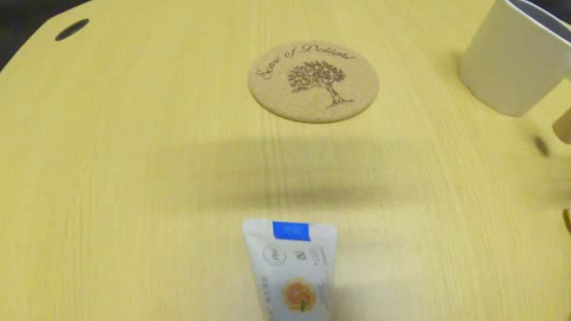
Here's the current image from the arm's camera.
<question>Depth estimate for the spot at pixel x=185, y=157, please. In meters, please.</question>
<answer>0.20 meters.</answer>
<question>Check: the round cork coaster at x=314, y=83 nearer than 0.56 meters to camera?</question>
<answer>Yes.</answer>
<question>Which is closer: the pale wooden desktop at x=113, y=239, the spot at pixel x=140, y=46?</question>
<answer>The pale wooden desktop at x=113, y=239.</answer>
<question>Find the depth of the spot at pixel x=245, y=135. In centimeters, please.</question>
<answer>21 centimeters.</answer>
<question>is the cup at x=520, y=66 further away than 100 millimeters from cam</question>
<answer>Yes.</answer>
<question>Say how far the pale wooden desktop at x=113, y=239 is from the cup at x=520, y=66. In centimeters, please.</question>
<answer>33 centimeters.</answer>
